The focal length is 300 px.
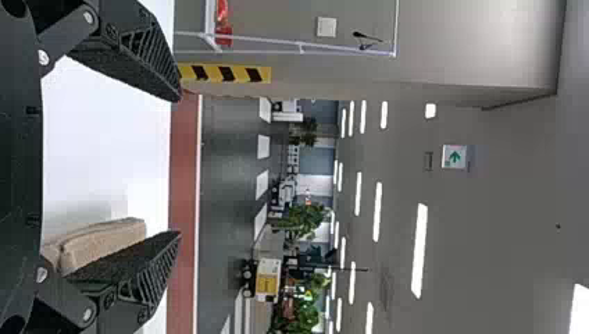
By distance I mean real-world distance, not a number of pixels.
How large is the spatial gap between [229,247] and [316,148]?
9.646 m

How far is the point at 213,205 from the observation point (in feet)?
12.217

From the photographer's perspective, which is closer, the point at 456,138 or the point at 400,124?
the point at 456,138

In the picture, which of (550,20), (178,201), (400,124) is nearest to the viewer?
(550,20)

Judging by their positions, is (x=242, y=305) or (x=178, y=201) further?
(x=242, y=305)

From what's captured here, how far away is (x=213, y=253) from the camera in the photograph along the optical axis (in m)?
3.778

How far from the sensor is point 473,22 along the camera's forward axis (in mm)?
1960

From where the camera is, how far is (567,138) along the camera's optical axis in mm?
1862

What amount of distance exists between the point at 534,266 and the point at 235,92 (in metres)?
2.592

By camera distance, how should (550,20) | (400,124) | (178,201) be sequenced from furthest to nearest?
1. (400,124)
2. (178,201)
3. (550,20)

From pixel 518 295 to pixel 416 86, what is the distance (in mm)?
1721

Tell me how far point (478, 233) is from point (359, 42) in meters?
2.070

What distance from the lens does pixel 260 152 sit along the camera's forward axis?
707.7 cm

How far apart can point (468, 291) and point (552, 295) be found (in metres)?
1.023

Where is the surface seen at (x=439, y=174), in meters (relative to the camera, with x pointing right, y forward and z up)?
(1.755, 3.630, -0.108)

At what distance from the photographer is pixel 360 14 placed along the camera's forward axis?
1.998 m

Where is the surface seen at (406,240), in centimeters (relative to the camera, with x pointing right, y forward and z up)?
(174.1, 467.9, -115.9)

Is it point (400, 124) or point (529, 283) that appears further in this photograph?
point (400, 124)

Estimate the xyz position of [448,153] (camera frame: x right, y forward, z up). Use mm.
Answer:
(1503, 2937, 117)

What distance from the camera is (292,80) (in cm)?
206.5

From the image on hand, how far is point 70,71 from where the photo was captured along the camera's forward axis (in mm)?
338

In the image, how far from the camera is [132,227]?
15.27 inches

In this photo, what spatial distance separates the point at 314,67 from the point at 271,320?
10.038 m
